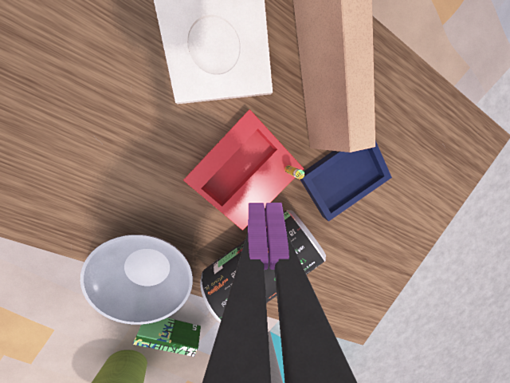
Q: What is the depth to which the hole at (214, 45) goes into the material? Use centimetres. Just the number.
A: 0.4
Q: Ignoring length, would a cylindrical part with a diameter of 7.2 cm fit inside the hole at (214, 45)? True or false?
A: false
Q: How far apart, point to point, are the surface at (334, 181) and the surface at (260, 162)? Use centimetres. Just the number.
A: 9.1
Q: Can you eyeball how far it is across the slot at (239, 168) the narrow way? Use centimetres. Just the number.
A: 2.9
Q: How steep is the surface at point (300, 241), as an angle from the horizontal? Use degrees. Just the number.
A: 30
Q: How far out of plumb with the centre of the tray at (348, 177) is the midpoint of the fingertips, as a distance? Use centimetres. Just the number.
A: 11.7
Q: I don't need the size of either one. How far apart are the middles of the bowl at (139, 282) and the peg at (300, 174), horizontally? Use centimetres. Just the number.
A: 19.5
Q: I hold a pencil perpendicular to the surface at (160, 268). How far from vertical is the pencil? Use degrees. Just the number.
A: 0
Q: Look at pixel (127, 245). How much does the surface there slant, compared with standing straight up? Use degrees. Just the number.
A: 53
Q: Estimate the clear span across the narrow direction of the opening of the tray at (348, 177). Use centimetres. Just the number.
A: 5.0
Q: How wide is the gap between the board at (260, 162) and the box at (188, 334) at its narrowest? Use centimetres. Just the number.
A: 15.2
